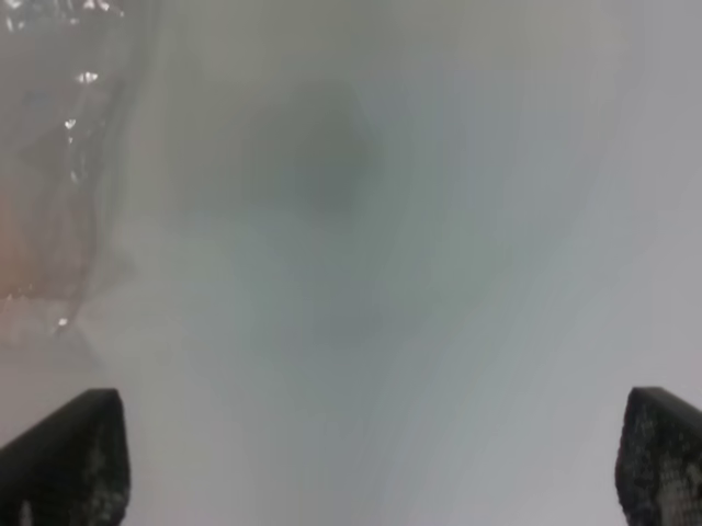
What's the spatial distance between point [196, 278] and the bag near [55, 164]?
9.5 centimetres
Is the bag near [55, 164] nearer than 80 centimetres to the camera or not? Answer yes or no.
Yes
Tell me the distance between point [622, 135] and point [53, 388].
32.3 centimetres
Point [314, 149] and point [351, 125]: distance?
2.3 centimetres
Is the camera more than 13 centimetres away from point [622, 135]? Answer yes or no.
Yes
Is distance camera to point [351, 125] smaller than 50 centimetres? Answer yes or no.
Yes
